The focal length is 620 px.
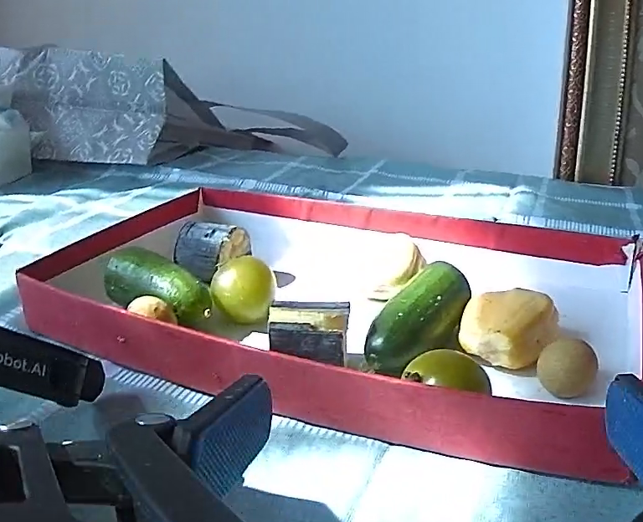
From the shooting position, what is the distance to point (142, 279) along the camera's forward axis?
0.320 metres

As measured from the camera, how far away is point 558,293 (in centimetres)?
35.6

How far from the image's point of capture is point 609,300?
1.131 feet

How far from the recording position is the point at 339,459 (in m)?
0.234

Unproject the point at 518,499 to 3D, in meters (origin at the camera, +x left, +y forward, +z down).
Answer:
(-0.068, 0.207, 0.087)

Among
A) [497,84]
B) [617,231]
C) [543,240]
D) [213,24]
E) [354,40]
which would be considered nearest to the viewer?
[543,240]

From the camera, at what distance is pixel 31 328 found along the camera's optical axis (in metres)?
0.324

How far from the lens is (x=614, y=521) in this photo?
18.9 centimetres

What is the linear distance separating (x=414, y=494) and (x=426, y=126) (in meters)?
0.657

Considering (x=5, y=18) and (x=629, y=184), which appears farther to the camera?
(x=5, y=18)

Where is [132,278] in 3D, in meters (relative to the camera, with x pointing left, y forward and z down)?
(0.101, 0.323, 0.010)

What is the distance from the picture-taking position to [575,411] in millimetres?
198

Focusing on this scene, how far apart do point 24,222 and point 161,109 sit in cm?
21.1

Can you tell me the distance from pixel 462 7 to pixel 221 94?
0.382m

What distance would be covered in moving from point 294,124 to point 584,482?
56.4 cm

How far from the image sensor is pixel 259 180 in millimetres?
627

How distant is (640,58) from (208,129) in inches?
20.63

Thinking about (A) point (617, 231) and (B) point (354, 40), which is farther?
(B) point (354, 40)

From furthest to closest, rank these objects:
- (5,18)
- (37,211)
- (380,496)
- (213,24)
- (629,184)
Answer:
(5,18) > (213,24) > (629,184) > (37,211) > (380,496)

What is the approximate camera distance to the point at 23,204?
1.809 feet

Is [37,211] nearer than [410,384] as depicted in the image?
No

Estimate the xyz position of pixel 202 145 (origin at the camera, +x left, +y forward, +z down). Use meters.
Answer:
(0.148, 0.751, -0.138)

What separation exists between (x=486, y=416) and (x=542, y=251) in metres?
0.195
